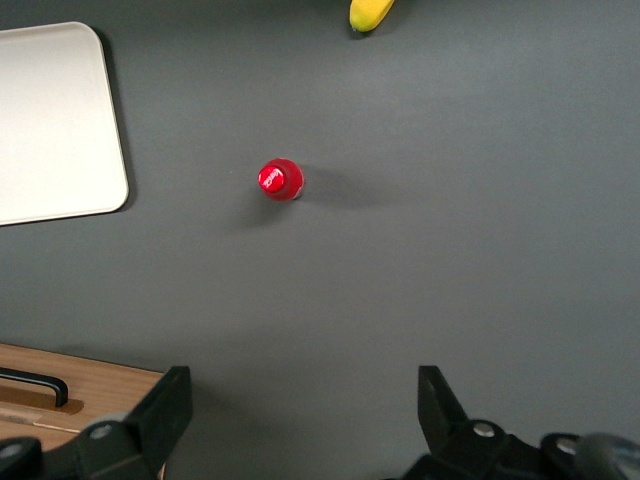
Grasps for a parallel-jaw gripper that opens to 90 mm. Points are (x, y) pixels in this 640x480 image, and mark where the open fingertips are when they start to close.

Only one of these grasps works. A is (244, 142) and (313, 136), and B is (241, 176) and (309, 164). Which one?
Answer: B

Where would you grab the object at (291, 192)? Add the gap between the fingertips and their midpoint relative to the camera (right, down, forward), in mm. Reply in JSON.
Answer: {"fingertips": [[280, 148], [282, 212]], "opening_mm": 73, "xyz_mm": [-49, -68, 439]}

